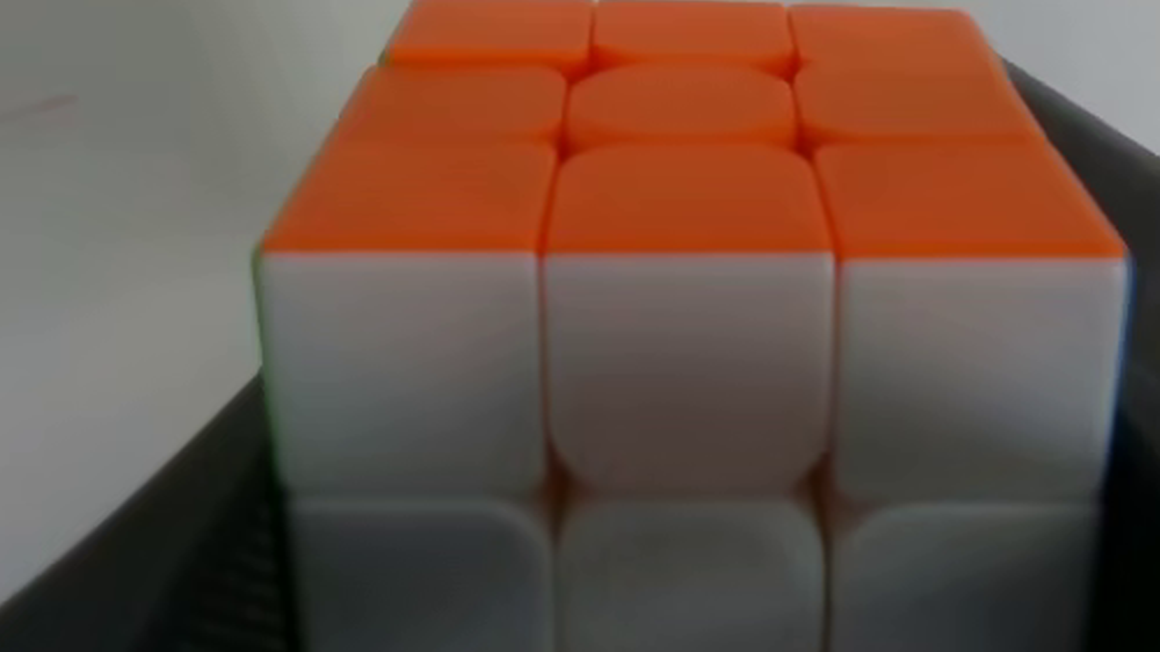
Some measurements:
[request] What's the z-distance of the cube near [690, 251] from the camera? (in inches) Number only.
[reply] 3.2
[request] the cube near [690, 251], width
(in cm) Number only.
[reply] 1.7
